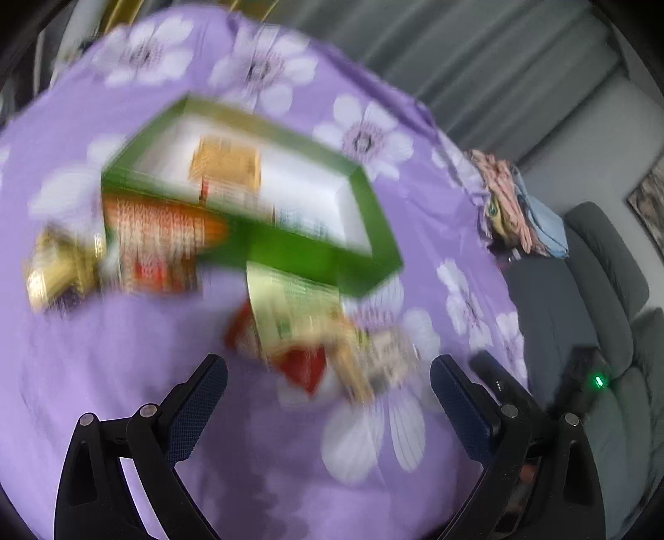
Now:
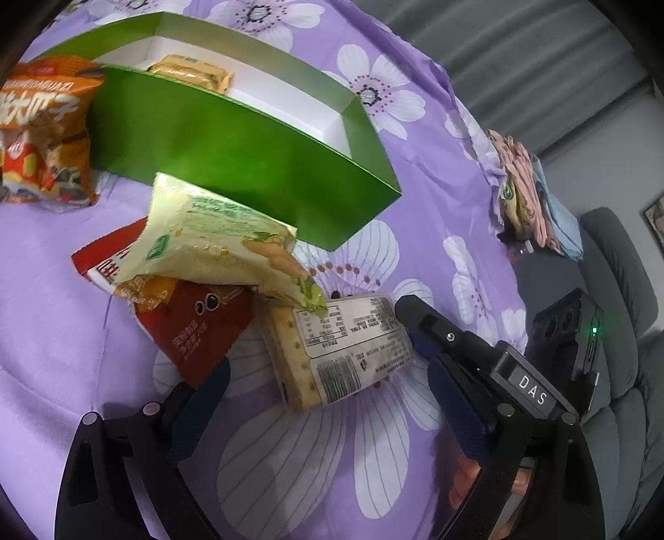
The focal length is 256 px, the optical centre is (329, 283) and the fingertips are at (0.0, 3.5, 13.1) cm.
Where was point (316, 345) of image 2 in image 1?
[365, 367]
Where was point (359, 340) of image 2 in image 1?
[386, 359]
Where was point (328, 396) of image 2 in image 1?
[374, 393]
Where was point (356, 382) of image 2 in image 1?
[388, 384]
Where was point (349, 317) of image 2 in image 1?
[379, 346]
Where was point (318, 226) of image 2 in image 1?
[350, 284]
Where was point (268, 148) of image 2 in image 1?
[314, 250]
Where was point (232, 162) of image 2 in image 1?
[290, 256]
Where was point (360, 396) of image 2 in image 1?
[390, 393]
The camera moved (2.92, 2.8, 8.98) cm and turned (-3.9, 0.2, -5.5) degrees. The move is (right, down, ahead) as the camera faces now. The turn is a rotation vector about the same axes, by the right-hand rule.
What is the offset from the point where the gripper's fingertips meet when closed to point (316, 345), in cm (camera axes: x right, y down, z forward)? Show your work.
Same point in image 1: (365, 367)
Lens distortion: small
With the camera's turn undone = (365, 367) rotated by (3.9, -0.2, 5.5) degrees = (356, 351)
Disparity in x = 356 - 316 = 40 px
Pixels from centre = 356 - 329 = 27 px
Depth = (focal length · move right - pixels from centre · move ahead) / disparity = (256 · 2.92 - 27 · 8.98) / 40 = (747.52 - 242.46) / 40 = 505.06 / 40 = 12.6 cm
Right of the camera = (x - centre x) · depth / focal length = (316 - 329) · 12.6 / 256 = -0.6 cm
Down from the camera = (y - centre y) · depth / focal length = (345 - 283) · 12.6 / 256 = 3.1 cm
Offset = (right, down, depth) - fingertips = (-0.6, 3.1, 12.6) - (0.0, 3.5, 13.1) = (-0.6, -0.4, -0.5) cm
Between the fingers? yes
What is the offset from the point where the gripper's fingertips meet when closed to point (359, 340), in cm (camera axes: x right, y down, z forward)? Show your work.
Same point in image 1: (386, 359)
Lens distortion: too large to triangulate
Depth by eye ≈ 14.4 cm
Right of the camera = (x - centre x) · depth / focal length = (359 - 329) · 14.4 / 256 = 1.7 cm
Down from the camera = (y - centre y) · depth / focal length = (340 - 283) · 14.4 / 256 = 3.2 cm
Offset = (right, down, depth) - fingertips = (1.7, 3.2, 14.4) - (0.0, 3.5, 13.1) = (1.7, -0.3, 1.3) cm
Between the fingers? maybe
